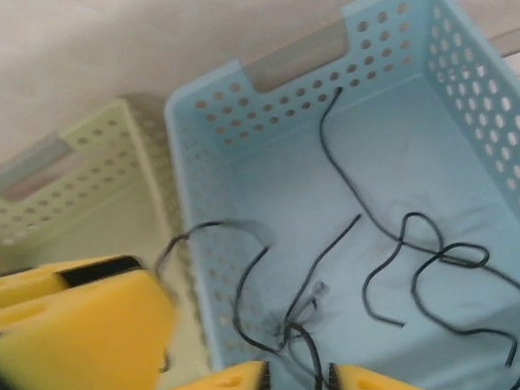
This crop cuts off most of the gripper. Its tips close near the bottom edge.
**Going 20 centimeters along the direction the fingers point: short of the blue basket near column 437, row 131 still?
A) Yes
B) No**
A

**Do I correct left or right to get aligned with the blue basket near column 437, row 131?
A) left
B) right**
B

